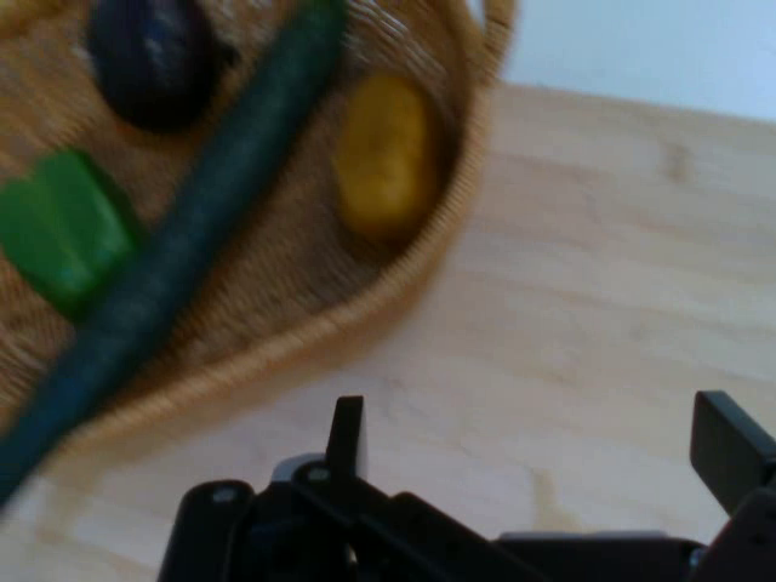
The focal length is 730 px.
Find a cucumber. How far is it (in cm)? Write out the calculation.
Pixel: (182, 254)
Opposite edges: (150, 237), (205, 275)
Apparent span = sqrt((205 - 150)^2 + (275 - 237)^2) = 67 px
True span ≈ 3.2 cm
Distance from the camera = focal length * true span / apparent span = 730 * 3.2 / 67 = 34.9 cm
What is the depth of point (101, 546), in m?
0.380
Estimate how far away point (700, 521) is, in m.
0.332
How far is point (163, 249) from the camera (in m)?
0.360
